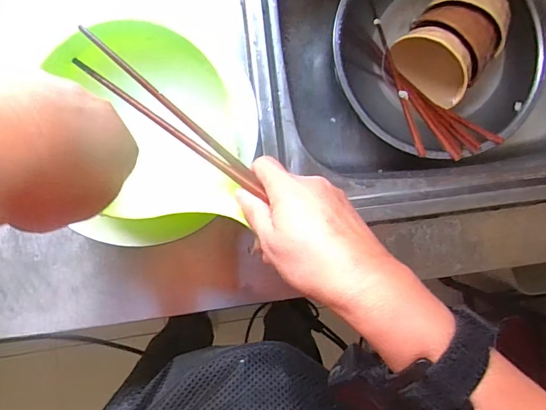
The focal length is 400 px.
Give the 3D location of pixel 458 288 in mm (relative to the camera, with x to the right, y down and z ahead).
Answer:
(521, 233, 1149)

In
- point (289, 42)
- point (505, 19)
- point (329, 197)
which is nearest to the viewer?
point (329, 197)

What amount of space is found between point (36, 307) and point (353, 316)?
321 millimetres

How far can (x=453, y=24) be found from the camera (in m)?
0.49

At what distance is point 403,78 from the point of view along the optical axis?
0.53 metres

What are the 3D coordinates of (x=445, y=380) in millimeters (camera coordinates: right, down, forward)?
(86, 88, 208)

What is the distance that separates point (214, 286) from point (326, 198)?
0.656ft

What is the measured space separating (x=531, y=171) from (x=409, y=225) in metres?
0.16

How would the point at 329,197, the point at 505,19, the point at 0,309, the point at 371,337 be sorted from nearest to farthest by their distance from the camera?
the point at 371,337 → the point at 329,197 → the point at 0,309 → the point at 505,19

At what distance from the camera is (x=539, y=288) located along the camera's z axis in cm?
95.6

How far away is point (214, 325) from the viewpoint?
44.60 inches

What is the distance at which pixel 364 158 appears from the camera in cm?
60.5

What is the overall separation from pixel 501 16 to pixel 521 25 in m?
0.07

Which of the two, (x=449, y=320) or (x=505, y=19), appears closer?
(x=449, y=320)

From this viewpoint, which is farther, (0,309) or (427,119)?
(427,119)

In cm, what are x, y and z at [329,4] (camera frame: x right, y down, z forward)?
(8.5, -30.5, 59.2)

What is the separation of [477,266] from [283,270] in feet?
1.00

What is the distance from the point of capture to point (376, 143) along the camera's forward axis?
600mm

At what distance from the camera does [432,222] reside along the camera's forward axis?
1.455 ft

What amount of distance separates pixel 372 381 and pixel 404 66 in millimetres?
416

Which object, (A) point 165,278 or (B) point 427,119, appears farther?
(B) point 427,119

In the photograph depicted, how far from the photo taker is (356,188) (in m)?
0.44

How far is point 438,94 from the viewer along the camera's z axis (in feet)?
1.75
